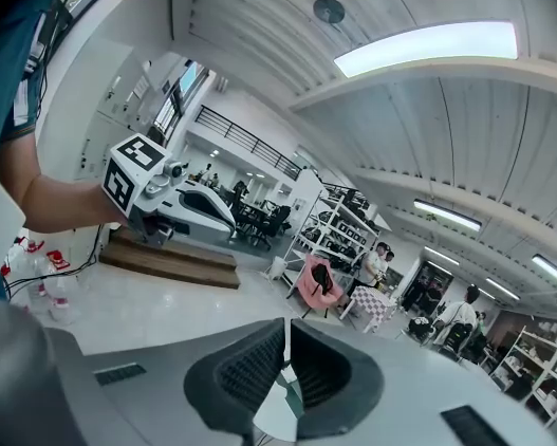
**I'd like to know which is nearer the camera: the spot at x=346, y=132 or the spot at x=358, y=180.**
It's the spot at x=346, y=132.

**How far is the spot at x=217, y=303 from me, looking through this camera? Measure in feet.**
The camera is 6.5 feet from the spot at x=217, y=303.

**Which of the two, the spot at x=420, y=284 or the spot at x=300, y=309, is further from the camera?**
The spot at x=420, y=284, by depth.

**Looking at this photo, what's the depth of the spot at x=188, y=305? Measure in feet.**
Somewhere near 5.5 feet.

